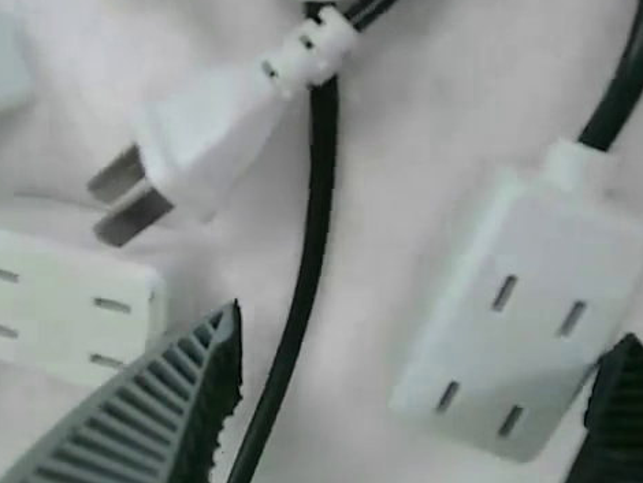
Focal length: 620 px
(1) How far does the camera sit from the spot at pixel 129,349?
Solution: 11.2 centimetres.
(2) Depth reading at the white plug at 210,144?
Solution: 9.7 centimetres.
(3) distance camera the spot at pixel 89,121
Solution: 11.9 centimetres.
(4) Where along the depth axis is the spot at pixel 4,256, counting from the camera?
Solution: 10.7 centimetres.
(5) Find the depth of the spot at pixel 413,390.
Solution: 11.7 centimetres.
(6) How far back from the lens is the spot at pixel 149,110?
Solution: 9.7 centimetres.
